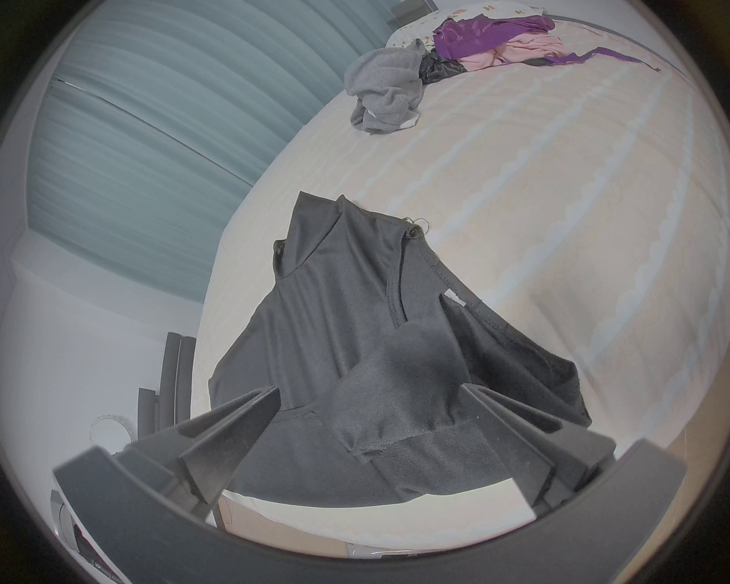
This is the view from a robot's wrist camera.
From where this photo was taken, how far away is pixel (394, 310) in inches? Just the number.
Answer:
6.8
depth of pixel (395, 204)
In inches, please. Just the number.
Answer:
8.8
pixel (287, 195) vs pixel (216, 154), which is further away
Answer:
pixel (216, 154)
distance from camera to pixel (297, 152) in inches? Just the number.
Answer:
25.3
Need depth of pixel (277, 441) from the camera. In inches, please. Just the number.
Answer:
8.3
